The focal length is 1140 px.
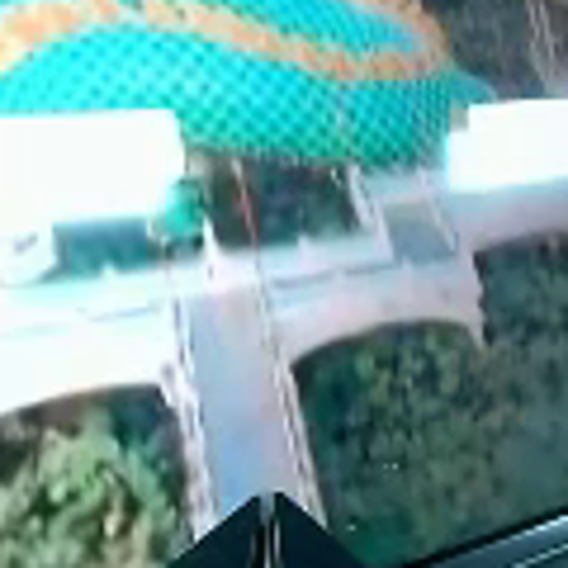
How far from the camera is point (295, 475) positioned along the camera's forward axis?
0.48 meters

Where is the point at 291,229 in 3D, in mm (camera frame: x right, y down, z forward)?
(3, -23, 493)

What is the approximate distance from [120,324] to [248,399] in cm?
6.5

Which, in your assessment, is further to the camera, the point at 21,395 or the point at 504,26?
the point at 504,26

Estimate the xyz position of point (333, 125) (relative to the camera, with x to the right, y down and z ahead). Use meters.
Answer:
(0.022, -0.070, 0.513)

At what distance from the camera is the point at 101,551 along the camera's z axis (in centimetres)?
42.3

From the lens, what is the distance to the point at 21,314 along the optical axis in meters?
0.42

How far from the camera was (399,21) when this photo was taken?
0.54m

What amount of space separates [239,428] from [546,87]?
10.16 inches

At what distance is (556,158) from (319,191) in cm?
15.6

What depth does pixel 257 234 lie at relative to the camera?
48.3 centimetres

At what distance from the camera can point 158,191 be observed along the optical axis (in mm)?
458

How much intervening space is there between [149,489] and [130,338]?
60mm

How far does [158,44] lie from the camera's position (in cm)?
46.7

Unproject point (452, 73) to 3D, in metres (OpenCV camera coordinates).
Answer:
(0.081, -0.101, 0.559)

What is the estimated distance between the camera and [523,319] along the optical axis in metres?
0.57

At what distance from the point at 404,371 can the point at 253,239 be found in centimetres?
9.8

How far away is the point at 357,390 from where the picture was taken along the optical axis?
0.50 metres

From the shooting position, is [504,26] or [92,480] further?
[504,26]

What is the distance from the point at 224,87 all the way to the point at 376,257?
4.06 inches
